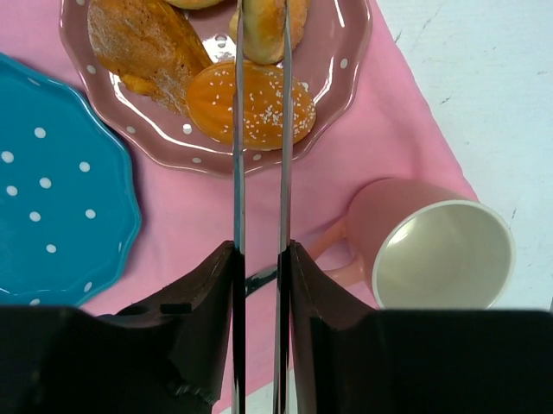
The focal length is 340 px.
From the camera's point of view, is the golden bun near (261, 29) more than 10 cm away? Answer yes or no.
Yes.
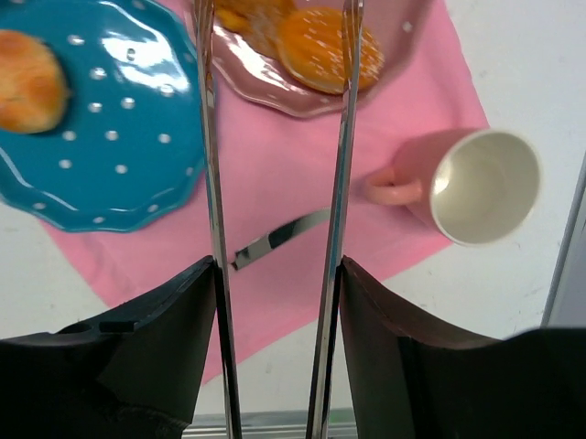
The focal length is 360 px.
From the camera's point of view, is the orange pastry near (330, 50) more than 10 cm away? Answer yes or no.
Yes.
